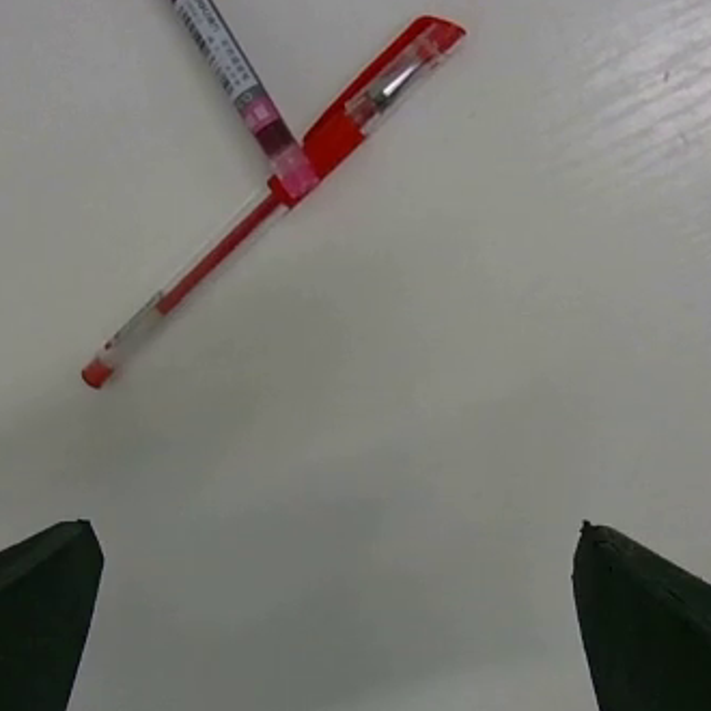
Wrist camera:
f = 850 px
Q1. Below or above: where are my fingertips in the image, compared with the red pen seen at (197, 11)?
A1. below

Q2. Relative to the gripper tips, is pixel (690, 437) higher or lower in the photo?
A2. higher

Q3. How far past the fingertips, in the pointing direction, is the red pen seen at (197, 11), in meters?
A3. 0.158m

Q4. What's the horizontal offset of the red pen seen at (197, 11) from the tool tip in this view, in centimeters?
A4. 3.9cm left

